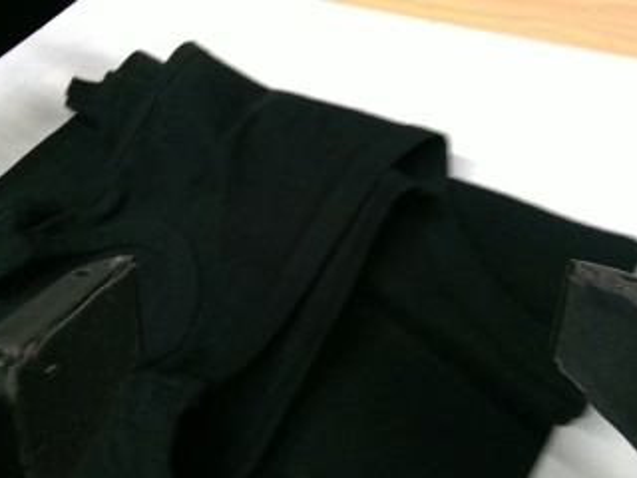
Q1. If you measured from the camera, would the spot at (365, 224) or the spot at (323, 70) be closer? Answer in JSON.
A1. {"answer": "spot at (365, 224)"}

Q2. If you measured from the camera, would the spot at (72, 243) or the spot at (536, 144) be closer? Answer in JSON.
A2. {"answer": "spot at (536, 144)"}

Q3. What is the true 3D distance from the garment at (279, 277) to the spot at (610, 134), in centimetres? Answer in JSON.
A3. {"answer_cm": 17.4}

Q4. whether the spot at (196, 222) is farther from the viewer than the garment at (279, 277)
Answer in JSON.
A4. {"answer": true}

